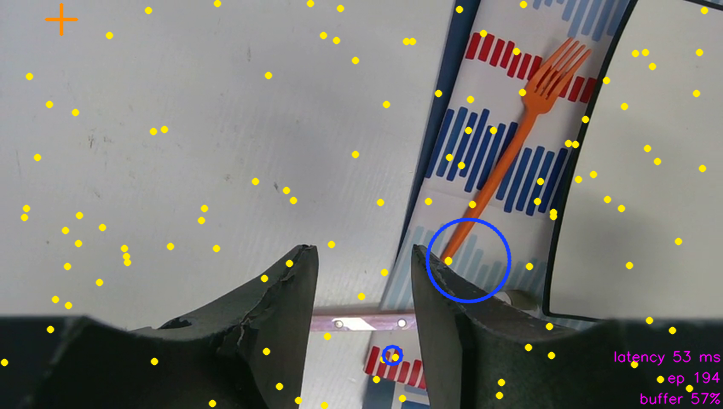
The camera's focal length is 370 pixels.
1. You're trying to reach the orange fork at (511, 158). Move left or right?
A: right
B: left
A
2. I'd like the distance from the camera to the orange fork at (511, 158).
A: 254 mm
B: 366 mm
A
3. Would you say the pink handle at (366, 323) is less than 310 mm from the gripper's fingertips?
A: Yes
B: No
A
